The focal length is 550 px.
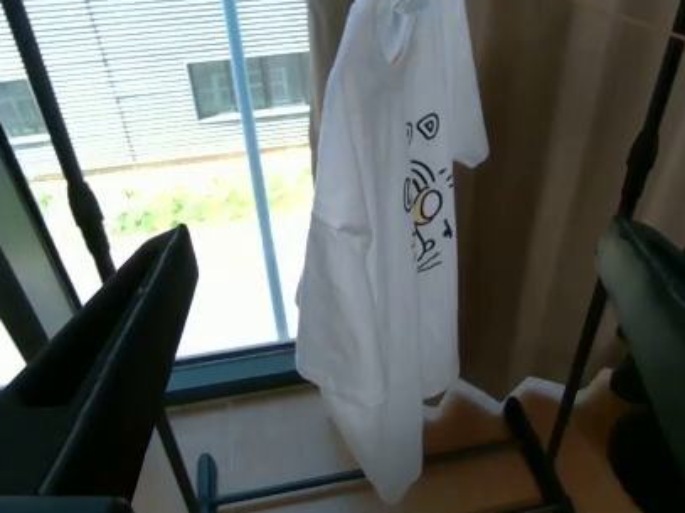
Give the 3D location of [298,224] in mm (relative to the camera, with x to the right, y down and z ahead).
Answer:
(-101, -74, 1290)

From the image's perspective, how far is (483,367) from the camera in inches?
54.39

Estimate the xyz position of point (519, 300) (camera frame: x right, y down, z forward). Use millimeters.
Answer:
(383, 95, 1182)

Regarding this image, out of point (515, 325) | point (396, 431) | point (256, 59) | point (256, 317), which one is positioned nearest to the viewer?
point (396, 431)

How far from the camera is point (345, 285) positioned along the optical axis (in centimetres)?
49.0

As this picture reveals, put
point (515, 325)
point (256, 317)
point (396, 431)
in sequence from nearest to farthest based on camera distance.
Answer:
point (396, 431)
point (515, 325)
point (256, 317)

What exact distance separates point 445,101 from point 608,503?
991 mm

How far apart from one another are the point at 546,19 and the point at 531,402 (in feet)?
3.119

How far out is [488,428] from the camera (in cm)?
136.0

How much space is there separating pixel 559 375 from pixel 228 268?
0.891m

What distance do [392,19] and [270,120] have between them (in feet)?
2.012

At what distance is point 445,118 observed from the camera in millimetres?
709

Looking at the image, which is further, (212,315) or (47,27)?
(212,315)

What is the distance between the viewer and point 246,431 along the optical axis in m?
1.422

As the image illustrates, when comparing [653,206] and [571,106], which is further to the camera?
[653,206]

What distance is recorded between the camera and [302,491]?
4.165 ft

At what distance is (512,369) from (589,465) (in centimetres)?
27.6

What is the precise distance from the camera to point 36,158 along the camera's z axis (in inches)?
41.22

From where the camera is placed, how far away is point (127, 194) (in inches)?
45.52

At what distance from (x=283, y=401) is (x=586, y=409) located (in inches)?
31.08

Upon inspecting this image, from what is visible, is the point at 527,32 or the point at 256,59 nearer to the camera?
the point at 527,32

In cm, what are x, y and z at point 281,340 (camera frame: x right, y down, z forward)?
(-16.9, 23.7, 155.6)

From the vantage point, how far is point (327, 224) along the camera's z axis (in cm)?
45.4
